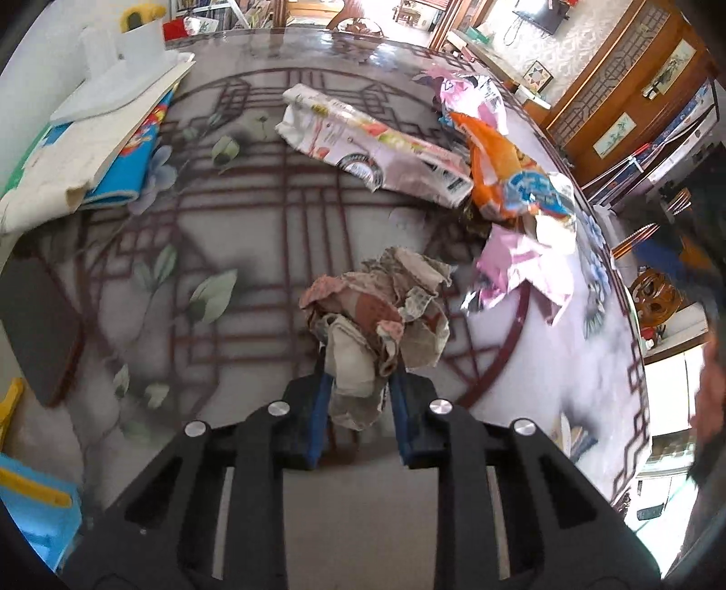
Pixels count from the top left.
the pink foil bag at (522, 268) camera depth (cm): 18.2
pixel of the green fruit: no green fruit in this image
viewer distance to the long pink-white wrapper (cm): 18.7
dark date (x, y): no dark date in this image
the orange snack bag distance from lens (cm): 17.9
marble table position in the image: (254, 254)
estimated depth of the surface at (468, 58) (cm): 219.5
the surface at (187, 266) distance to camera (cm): 15.9
